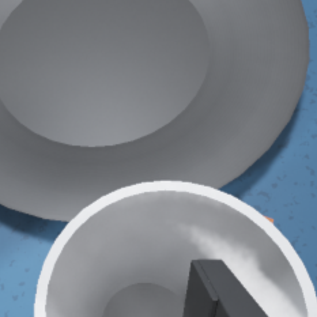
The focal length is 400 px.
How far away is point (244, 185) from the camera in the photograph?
0.248 m

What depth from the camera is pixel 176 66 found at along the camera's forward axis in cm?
27.6

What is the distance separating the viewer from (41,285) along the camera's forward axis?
109 millimetres

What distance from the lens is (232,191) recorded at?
0.246 m

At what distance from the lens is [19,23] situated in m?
0.285

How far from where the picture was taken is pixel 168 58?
27.8 cm

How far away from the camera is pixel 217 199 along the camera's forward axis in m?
0.126

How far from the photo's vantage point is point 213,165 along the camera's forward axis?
0.234m
